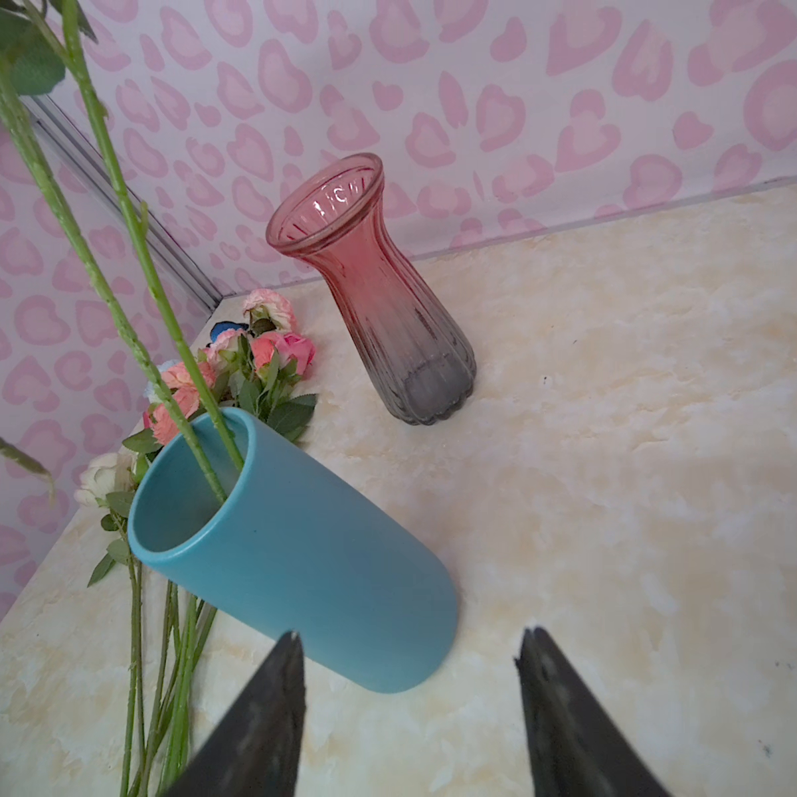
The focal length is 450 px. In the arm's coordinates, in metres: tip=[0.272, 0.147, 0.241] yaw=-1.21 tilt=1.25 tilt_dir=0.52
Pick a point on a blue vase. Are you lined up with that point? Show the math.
Blue vase: at (285, 552)
Where the gripper would land if lowered vertically: (587, 764)
Error right in the image ~ -0.084 m
Error up in the image ~ 0.061 m
Image right, in the arm's axes = (cos(yaw), sin(yaw)) = (cos(-1.21), sin(-1.21)) = (0.353, -0.936)
Image up, in the arm's axes = (-sin(yaw), cos(yaw)) = (0.936, 0.353)
Move = error right * image right + error up * image up = -0.084 * (0.353, -0.936) + 0.061 * (0.936, 0.353) = (0.027, 0.100) m
Target = tip + move = (0.272, 0.147) + (0.027, 0.100) = (0.299, 0.247) m
Distance to move = sqrt(0.027**2 + 0.100**2) = 0.104 m
Lined up (within 0.02 m)? 0.104 >= 0.02, so no
